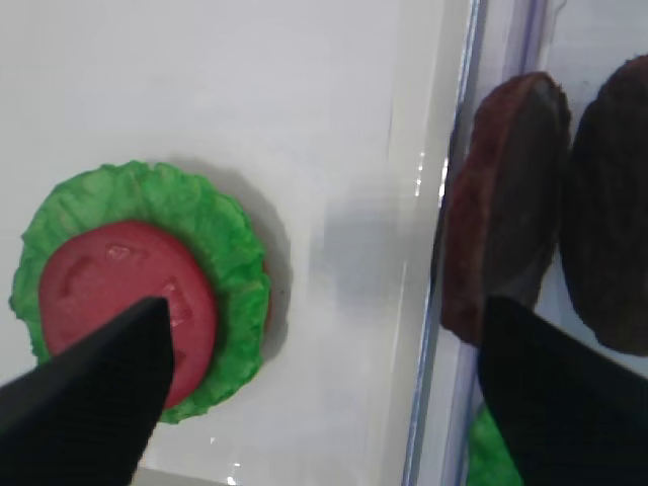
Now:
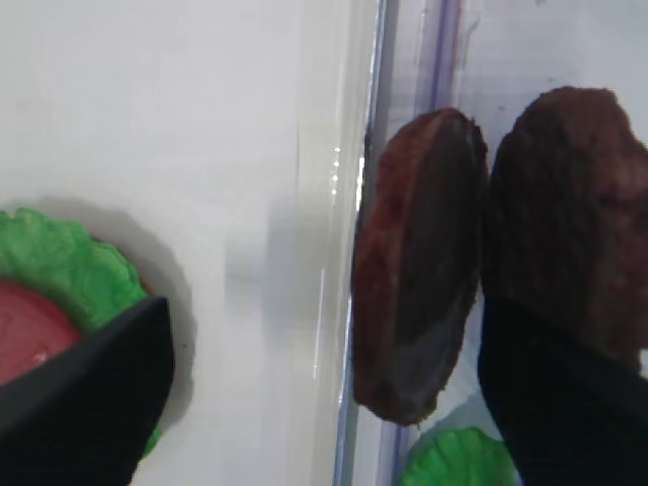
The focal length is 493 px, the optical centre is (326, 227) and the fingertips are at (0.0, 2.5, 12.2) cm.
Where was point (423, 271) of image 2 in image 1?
[509, 214]
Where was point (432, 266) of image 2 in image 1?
[517, 213]
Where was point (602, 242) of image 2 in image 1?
out of view
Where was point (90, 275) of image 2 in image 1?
[211, 222]
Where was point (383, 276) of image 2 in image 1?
[475, 211]
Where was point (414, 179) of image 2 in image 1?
[507, 128]
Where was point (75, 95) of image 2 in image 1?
[204, 71]
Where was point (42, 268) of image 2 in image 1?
[172, 215]
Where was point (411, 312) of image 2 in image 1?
[497, 247]
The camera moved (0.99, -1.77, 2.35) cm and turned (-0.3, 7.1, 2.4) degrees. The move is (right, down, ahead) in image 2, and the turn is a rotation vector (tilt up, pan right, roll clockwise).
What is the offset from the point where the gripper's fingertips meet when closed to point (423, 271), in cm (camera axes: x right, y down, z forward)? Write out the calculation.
Same point in image 1: (509, 214)
Lens distortion: small
Corrected for the turn = (509, 214) rotated by (0.3, -7.1, -2.4) degrees = (442, 206)
Parallax in y = 206 - 271 = -65 px
Pixels from centre = 206 - 227 = -21 px
Depth = (focal length * move down - pixels from centre * move ahead) / parallax = (493 * (-1.77) - (-21) * 2.35) / (-65) = (-872.61 - (-49.35)) / (-65) = -823.26 / (-65) = 12.7 cm
Right of the camera = (x - centre x) * depth / focal length = (423 - 326) * 12.7 / 493 = 2.5 cm
Down from the camera = (y - centre y) * depth / focal length = (271 - 227) * 12.7 / 493 = 1.1 cm
From the fingertips = (right, down, depth) - fingertips = (2.5, 1.1, 12.7) - (0.0, 2.5, 12.2) = (2.5, -1.4, 0.5) cm
Between the fingers? maybe
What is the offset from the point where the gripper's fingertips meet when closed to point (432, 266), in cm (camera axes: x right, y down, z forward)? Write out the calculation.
Same point in image 1: (517, 213)
Lens distortion: small
Corrected for the turn = (517, 213) rotated by (0.3, -7.1, -2.4) degrees = (449, 205)
Parallax in y = 205 - 266 = -61 px
Pixels from centre = 205 - 227 = -22 px
Depth = (focal length * move down - pixels from centre * move ahead) / parallax = (493 * (-1.77) - (-22) * 2.35) / (-61) = (-872.61 - (-51.7)) / (-61) = -820.91 / (-61) = 13.5 cm
Right of the camera = (x - centre x) * depth / focal length = (432 - 326) * 13.5 / 493 = 2.9 cm
Down from the camera = (y - centre y) * depth / focal length = (266 - 227) * 13.5 / 493 = 1.1 cm
From the fingertips = (right, down, depth) - fingertips = (2.9, 1.1, 13.5) - (0.0, 2.5, 12.2) = (2.9, -1.4, 1.3) cm
Between the fingers? no
